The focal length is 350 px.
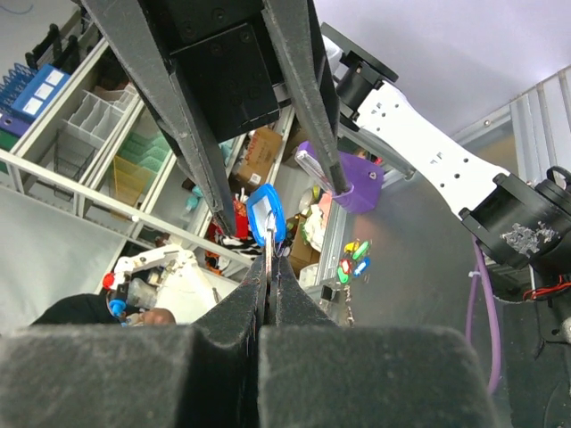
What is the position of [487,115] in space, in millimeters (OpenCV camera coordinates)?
(350, -176, 609)

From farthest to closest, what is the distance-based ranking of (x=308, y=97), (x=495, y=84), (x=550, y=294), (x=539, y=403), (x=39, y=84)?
(x=39, y=84), (x=495, y=84), (x=550, y=294), (x=539, y=403), (x=308, y=97)

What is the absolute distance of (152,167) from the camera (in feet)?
6.574

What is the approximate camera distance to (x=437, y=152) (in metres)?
0.381

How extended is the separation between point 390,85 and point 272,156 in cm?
204.1

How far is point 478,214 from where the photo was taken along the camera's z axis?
352mm

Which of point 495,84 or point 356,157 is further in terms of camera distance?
point 356,157

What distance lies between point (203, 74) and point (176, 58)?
0.047 feet

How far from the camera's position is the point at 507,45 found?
0.502 metres

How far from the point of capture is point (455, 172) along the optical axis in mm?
369

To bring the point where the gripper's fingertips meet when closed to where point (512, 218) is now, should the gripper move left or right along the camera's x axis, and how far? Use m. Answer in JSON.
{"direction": "right", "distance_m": 0.220}

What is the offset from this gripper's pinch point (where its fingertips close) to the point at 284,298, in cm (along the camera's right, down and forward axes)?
(0.5, 0.3, -5.3)

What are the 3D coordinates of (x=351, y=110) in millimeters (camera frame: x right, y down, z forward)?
(81, -136, 450)

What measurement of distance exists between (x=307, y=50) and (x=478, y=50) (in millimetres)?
515

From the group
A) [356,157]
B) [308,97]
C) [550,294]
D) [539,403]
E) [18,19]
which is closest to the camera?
[308,97]

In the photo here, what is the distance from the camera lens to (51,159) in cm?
192.2

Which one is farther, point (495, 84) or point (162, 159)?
point (162, 159)

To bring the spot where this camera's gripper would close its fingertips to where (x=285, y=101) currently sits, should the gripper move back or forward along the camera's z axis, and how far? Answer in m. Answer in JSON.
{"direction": "forward", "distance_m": 0.042}

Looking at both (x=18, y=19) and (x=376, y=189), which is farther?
(x=18, y=19)

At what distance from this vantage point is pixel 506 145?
1.802 ft

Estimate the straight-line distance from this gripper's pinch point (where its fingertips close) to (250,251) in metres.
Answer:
1.941

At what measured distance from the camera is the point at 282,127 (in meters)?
2.612

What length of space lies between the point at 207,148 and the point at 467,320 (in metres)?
0.460

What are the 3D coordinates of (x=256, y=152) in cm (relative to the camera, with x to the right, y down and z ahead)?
(-21.0, -42.2, 234.6)

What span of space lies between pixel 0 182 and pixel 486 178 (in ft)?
7.863

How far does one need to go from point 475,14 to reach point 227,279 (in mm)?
2044

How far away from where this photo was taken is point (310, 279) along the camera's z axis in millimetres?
2013
